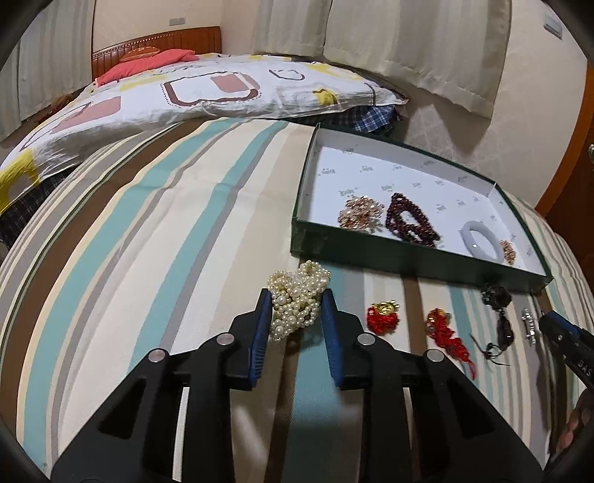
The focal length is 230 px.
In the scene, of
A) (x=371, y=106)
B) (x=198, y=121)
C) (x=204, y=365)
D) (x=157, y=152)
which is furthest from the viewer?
(x=371, y=106)

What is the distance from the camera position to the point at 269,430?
0.089m

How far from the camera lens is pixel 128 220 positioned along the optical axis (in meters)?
0.175

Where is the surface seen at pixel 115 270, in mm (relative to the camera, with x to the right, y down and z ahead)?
(-145, 25, 139)

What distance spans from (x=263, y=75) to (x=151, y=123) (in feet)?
1.355

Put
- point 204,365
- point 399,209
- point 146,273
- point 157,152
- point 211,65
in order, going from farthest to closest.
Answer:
1. point 211,65
2. point 157,152
3. point 399,209
4. point 146,273
5. point 204,365

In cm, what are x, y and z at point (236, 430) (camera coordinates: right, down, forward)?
(-3.2, 10.1, 8.7)

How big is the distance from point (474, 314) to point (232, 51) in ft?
8.687

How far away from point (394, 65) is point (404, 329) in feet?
3.198

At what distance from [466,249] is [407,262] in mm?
111

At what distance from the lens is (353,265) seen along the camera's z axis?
0.173 meters

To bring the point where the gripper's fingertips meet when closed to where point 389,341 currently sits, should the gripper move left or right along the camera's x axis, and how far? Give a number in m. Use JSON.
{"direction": "right", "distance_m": 0.062}

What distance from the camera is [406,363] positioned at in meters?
0.061

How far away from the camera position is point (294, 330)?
12.2 centimetres

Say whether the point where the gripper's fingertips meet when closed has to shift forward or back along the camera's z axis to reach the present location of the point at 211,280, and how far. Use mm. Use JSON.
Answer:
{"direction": "forward", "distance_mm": 19}

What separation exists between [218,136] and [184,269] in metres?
0.241

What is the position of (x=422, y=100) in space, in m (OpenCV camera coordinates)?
(0.543, -0.604, 0.744)

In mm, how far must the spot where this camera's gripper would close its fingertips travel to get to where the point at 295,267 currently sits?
39

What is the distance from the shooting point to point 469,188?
0.307 metres

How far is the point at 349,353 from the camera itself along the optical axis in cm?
7.0

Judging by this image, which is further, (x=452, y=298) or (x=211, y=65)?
(x=211, y=65)

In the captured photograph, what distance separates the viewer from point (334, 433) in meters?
0.091

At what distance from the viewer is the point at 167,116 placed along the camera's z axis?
0.379 meters

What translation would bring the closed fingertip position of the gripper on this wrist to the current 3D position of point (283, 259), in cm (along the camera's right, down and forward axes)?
(-1.0, -2.0, 3.9)

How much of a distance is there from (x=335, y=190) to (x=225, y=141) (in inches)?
7.06

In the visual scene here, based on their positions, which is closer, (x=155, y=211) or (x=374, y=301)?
(x=374, y=301)

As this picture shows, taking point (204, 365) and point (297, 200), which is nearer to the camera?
point (204, 365)
